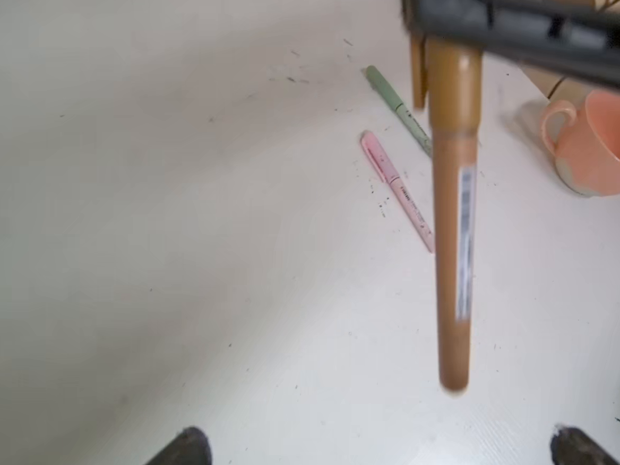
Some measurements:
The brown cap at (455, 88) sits 8 centimeters from the camera.
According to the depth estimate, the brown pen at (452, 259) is 9 centimeters from the camera.
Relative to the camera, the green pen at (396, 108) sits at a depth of 39 centimeters.
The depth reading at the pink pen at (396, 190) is 35 centimeters.
